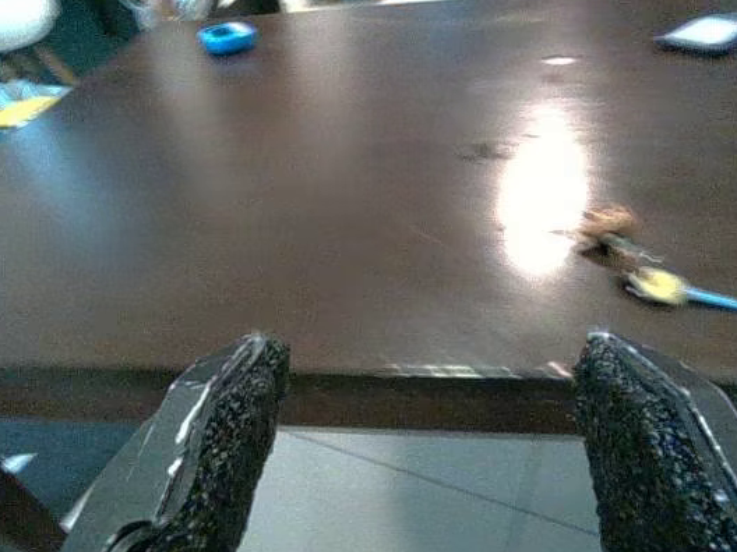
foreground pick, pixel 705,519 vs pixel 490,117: pixel 705,519
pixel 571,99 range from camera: 0.485 m
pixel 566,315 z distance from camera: 0.265 m
